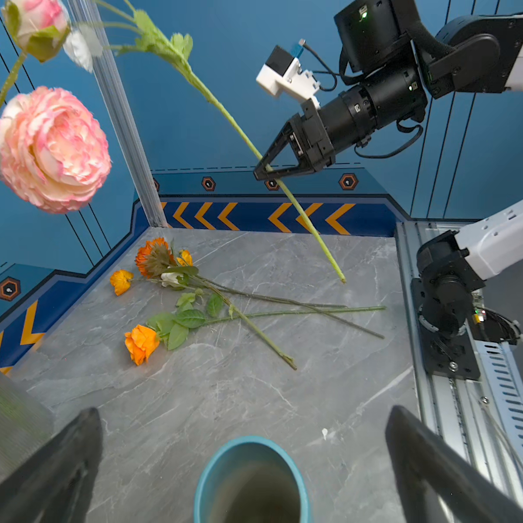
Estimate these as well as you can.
Operator here: in the gripper camera, should I jog up or down to aim at the blue vase at (251, 487)?
Options: down | up
down
What left-right shift would put the TCP in line with the blue vase at (251, 487), in centimetres?
Right by 0.7 centimetres.
How far must you still advance to be level with the blue vase at (251, 487)?
Options: 7.1 centimetres | 3.4 centimetres | 30.0 centimetres | 14.6 centimetres
7.1 centimetres
